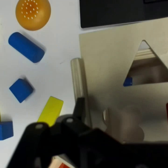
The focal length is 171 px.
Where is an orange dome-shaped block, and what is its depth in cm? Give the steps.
Location: (33, 14)
Edge pixels: (15, 15), (50, 15)
Size in pixels = 50 - 15 = 35 px
Actual size: about 6.5 cm
Distance = focal length * actual size / size in pixels = 171 * 6.5 / 35 = 31.8 cm
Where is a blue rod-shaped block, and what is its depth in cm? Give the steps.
Location: (26, 47)
Edge pixels: (10, 35), (41, 58)
Size in pixels = sqrt((41 - 10)^2 + (58 - 35)^2) = 39 px
Actual size: about 6.8 cm
Distance = focal length * actual size / size in pixels = 171 * 6.8 / 39 = 29.8 cm
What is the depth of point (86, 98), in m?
0.167
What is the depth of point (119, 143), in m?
0.087
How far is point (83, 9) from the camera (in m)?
0.302
